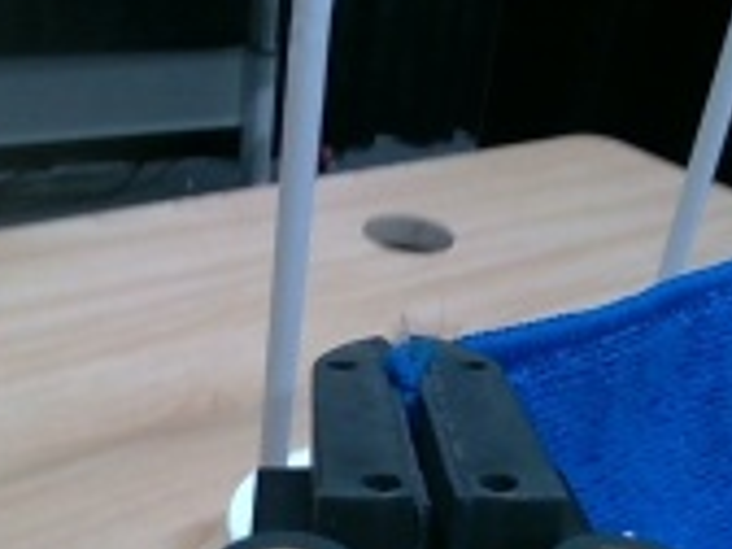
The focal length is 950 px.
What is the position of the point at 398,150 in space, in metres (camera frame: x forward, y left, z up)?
(2.646, -0.084, 0.334)

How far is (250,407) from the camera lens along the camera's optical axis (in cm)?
35.6

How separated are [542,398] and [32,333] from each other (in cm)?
29.3

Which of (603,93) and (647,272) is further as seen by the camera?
(603,93)

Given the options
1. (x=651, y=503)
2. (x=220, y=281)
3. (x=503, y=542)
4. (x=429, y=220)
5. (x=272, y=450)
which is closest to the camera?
(x=503, y=542)

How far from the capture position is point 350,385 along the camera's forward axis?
0.336ft

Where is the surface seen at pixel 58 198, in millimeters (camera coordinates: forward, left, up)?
(2011, 659, 161)

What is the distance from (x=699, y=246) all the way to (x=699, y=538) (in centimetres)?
42.3

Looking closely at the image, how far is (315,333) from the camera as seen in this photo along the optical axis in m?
0.413

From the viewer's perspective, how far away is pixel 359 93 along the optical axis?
2.528 metres

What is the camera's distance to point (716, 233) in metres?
0.576

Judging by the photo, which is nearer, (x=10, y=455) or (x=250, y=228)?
(x=10, y=455)

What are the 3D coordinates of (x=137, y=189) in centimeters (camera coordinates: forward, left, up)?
(211.0, 51.2, 18.7)

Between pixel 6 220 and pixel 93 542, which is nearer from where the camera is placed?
pixel 93 542

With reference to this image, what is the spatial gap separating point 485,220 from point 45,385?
0.285 meters

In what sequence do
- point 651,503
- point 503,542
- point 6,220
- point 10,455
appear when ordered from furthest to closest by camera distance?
point 6,220
point 10,455
point 651,503
point 503,542

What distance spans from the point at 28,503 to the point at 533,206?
1.217ft

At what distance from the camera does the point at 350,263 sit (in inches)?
18.89

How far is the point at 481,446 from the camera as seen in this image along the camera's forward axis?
85mm

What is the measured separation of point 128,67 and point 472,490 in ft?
5.738

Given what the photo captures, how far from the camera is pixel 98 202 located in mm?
2023

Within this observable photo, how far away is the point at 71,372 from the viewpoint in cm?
36.2

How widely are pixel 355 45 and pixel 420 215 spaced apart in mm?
1979
